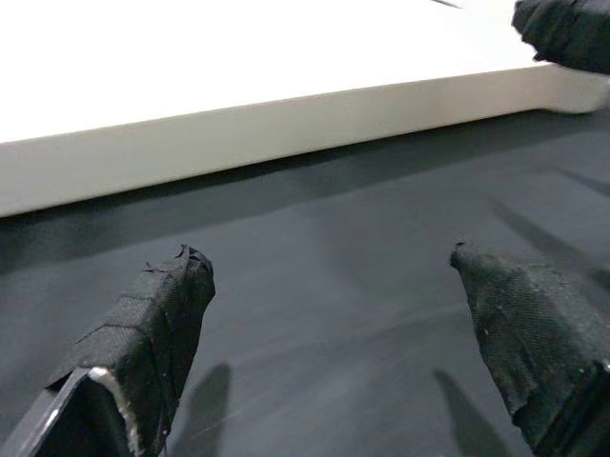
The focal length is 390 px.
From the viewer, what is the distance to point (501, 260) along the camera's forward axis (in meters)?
0.086

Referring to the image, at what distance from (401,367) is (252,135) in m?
0.155

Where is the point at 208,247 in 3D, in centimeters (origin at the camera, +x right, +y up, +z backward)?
(-4.8, -0.9, -18.6)

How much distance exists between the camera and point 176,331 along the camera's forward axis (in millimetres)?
79

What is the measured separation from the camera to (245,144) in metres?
0.232

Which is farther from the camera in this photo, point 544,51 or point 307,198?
point 307,198

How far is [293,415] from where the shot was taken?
130 millimetres

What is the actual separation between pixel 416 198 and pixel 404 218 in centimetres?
2.1

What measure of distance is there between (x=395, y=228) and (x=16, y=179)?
198 millimetres

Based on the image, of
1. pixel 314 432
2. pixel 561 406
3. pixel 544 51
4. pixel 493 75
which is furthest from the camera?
pixel 493 75

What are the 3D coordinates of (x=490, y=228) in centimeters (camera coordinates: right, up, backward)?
(9.7, 0.0, -20.4)

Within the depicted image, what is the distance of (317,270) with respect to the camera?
0.177m

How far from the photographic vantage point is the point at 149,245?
0.615ft

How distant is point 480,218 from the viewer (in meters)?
0.210

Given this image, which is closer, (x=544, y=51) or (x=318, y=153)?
(x=544, y=51)

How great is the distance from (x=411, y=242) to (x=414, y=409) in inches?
3.28

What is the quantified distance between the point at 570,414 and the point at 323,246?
0.132 m

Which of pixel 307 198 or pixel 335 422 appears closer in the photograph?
pixel 335 422

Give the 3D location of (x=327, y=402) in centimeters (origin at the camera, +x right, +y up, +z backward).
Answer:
(0.7, -6.0, -13.3)

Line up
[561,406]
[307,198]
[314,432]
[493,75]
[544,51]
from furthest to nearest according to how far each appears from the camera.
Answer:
[493,75]
[307,198]
[544,51]
[314,432]
[561,406]

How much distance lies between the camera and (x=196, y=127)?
0.715 ft

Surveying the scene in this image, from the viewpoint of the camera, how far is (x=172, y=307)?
76mm

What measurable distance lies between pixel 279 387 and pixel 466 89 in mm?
246
